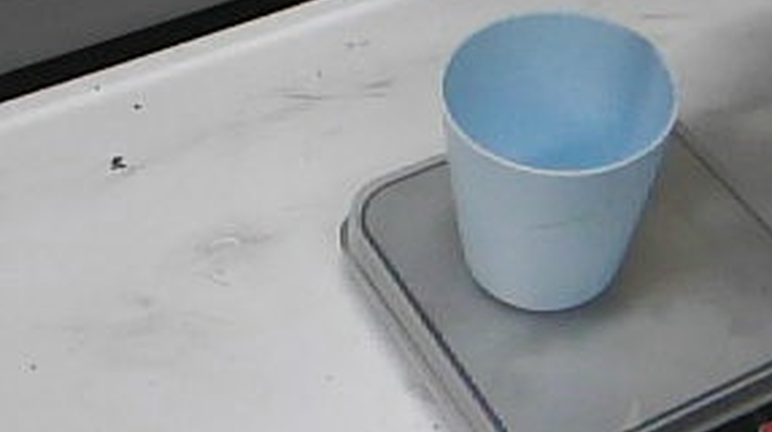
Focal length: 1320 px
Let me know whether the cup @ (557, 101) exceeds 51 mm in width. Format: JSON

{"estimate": true}

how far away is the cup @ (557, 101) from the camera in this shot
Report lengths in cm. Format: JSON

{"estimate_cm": 45.3}

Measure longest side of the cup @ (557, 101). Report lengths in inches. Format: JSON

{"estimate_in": 3.9}

